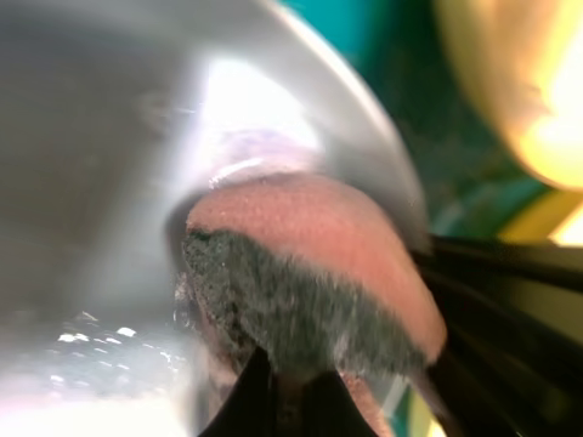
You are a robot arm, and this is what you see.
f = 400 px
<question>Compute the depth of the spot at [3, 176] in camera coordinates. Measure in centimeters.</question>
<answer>6.7 cm</answer>
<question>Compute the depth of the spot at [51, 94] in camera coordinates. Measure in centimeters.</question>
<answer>6.5 cm</answer>
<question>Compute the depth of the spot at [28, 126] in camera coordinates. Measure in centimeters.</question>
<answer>6.5 cm</answer>
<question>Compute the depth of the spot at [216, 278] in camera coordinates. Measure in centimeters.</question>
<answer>8.7 cm</answer>
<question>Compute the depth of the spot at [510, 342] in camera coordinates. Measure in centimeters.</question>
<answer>7.1 cm</answer>
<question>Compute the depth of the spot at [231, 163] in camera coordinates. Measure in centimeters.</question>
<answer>8.6 cm</answer>
